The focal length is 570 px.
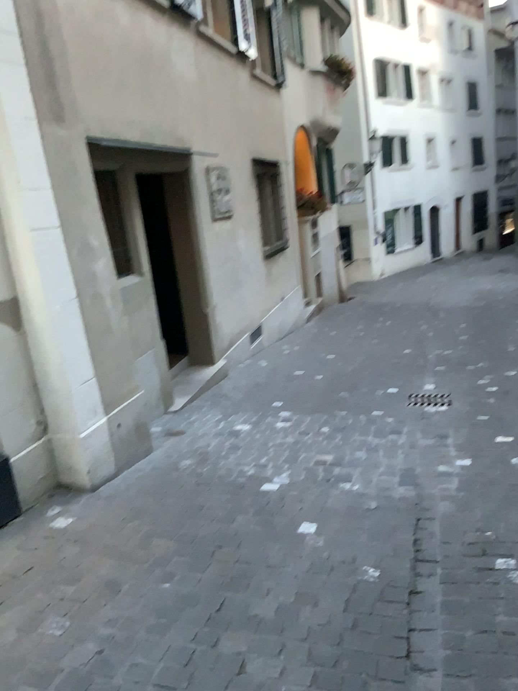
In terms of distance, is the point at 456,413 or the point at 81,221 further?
the point at 456,413

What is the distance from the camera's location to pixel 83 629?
6.71 ft

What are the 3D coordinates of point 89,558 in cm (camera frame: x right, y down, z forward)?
(-74, 97, 253)

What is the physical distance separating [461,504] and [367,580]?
0.85 metres

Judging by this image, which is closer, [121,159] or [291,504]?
[291,504]

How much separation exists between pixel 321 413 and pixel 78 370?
7.30 feet

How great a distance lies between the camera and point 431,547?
2.50 m

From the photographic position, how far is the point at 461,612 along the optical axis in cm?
206

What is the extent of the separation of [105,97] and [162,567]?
3564 mm

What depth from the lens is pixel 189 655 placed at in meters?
1.88

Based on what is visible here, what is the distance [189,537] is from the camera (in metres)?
2.69

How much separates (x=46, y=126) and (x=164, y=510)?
2.12 metres

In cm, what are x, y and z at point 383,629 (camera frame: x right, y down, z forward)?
(44, 101, 200)

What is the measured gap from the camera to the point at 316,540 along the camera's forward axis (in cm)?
262

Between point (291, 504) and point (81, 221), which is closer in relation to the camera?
point (291, 504)

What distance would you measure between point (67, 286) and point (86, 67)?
2009mm

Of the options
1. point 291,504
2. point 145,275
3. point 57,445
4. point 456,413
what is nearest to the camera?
point 291,504

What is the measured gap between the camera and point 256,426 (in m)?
4.48

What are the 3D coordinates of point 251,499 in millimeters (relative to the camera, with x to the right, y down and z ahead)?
(-37, 870, 3088)

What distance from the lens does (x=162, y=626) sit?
6.72 ft

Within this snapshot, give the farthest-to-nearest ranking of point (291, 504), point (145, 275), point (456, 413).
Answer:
point (145, 275) > point (456, 413) > point (291, 504)

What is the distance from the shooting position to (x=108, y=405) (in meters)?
3.47

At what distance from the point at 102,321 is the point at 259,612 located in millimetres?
1991
